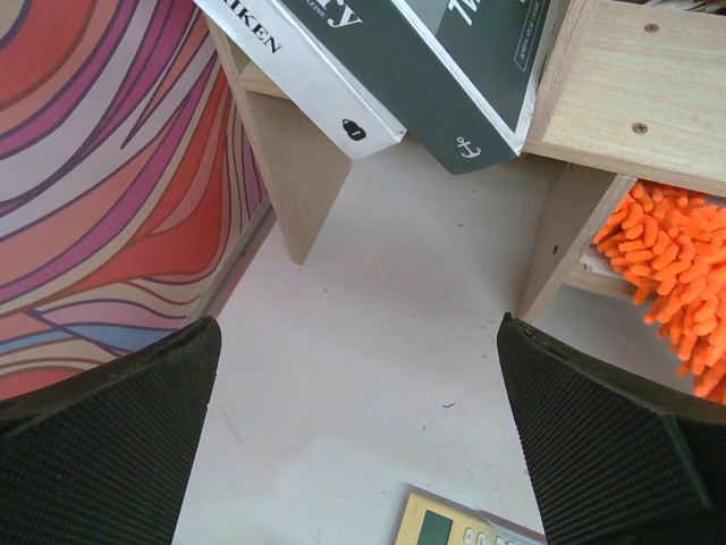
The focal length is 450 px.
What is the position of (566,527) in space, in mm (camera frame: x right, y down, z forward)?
(46, 58, 100)

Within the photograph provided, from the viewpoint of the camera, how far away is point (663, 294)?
0.309 m

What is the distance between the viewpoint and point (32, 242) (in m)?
0.326

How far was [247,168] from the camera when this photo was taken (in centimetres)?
55.5

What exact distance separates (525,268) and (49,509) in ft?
1.581

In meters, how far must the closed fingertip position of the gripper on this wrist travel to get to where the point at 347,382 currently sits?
0.305

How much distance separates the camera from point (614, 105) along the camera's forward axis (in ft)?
0.847

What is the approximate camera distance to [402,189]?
0.555 m

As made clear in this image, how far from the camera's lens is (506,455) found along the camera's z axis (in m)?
0.399

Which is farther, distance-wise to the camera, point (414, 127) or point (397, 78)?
point (414, 127)

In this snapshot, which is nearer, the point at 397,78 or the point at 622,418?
the point at 622,418

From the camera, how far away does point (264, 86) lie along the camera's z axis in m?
0.288

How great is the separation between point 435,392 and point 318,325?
0.451 ft

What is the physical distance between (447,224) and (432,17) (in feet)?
1.175

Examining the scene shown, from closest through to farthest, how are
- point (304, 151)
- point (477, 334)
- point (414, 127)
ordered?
point (414, 127) → point (304, 151) → point (477, 334)

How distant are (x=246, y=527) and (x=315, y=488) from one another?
2.61 inches

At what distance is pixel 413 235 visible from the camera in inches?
20.48

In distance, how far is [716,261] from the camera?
293 mm

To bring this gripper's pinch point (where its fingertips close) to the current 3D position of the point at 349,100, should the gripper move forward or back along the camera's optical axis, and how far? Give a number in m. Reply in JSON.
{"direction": "forward", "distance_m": 0.057}

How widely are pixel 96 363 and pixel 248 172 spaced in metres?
0.278

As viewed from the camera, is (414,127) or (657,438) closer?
(657,438)

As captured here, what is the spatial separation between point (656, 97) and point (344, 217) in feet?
1.122

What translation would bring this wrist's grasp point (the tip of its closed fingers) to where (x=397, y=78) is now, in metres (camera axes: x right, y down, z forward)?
(0.017, -0.101, 0.042)

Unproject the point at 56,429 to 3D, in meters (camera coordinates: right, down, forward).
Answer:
(-0.048, 0.025, 0.069)

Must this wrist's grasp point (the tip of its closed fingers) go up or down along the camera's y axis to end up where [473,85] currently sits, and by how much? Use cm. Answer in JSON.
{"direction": "up", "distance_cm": 9.8}

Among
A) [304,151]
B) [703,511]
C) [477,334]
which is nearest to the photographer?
[703,511]

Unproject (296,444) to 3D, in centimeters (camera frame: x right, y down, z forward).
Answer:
(-6.2, 16.0, 41.4)
